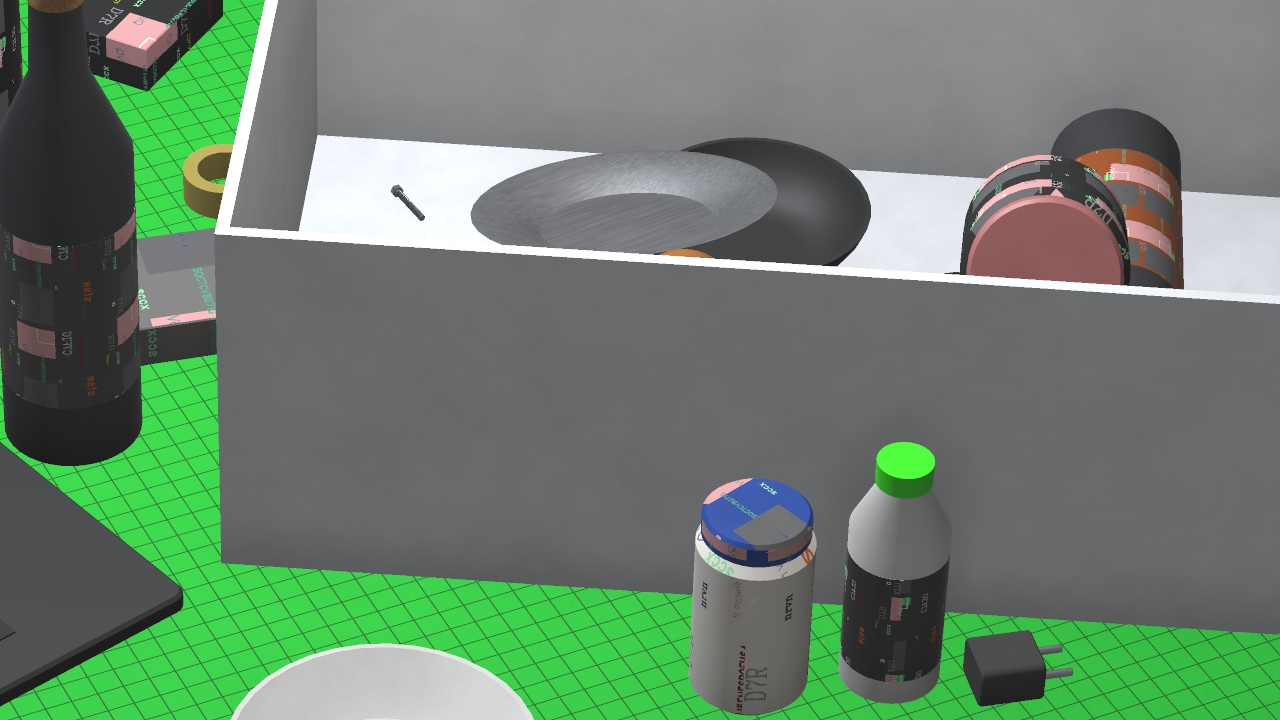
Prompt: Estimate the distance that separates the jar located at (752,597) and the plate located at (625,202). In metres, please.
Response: About 0.37 m.

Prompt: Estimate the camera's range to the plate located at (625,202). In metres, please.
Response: 3.02 m or so.

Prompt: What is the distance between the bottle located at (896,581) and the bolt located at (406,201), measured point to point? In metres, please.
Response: About 0.50 m apart.

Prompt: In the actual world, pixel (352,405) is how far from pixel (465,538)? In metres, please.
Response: The distance is about 0.10 m.

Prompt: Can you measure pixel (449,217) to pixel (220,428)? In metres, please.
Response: Close to 0.34 m.

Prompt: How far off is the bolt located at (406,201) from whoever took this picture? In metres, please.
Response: 3.11 m from the camera.

